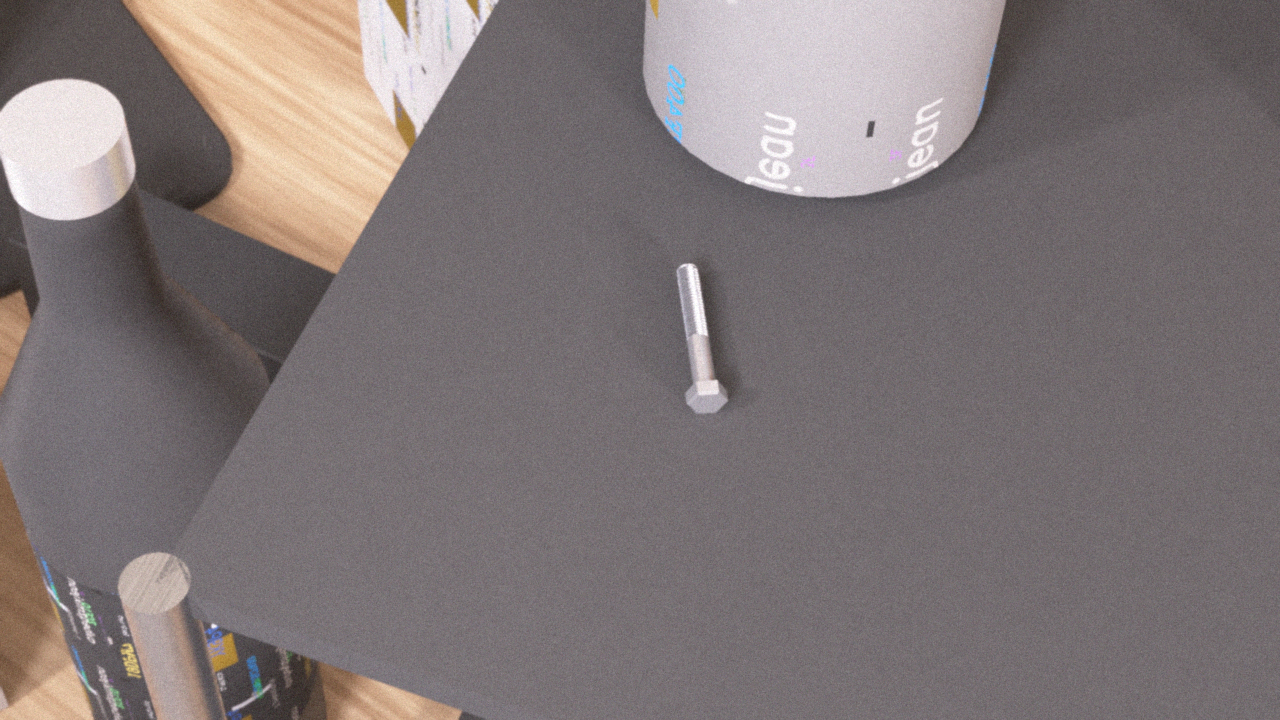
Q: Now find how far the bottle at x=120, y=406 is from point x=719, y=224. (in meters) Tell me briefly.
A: Somewhere around 0.171 m.
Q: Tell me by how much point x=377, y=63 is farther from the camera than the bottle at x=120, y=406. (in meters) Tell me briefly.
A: by 0.351 m
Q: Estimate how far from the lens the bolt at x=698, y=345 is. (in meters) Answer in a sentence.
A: The depth is 0.473 m.
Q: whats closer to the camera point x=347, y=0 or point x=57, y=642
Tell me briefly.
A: point x=57, y=642
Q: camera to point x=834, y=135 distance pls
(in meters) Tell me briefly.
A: Close to 0.485 m.
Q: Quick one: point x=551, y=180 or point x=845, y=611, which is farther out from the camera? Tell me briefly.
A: Point x=551, y=180, I'd say.
